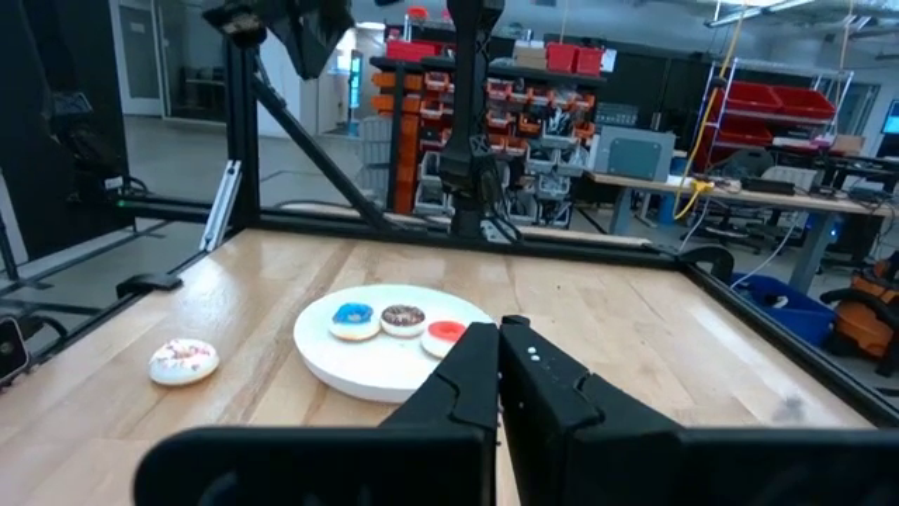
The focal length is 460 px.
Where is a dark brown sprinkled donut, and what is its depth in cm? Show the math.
Location: (401, 315)
Edge pixels: (382, 315), (424, 315)
Size in pixels = 424 − 382 = 42 px
True size ≈ 4.4 cm
Distance = focal length × true size ÷ size in pixels = 460 × 4.4 ÷ 42 = 48.2 cm
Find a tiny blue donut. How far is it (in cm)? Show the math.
Location: (354, 314)
Edge pixels: (336, 313), (372, 313)
Size in pixels = 372 − 336 = 36 px
True size ≈ 3.6 cm
Distance = focal length × true size ÷ size in pixels = 460 × 3.6 ÷ 36 = 46.0 cm
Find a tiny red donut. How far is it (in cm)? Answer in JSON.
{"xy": [447, 331], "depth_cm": 44.7}
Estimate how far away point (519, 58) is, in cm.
198.9
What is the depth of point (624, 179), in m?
2.016
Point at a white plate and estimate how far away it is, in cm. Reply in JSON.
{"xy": [379, 367], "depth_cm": 39.9}
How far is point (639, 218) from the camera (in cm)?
359.5
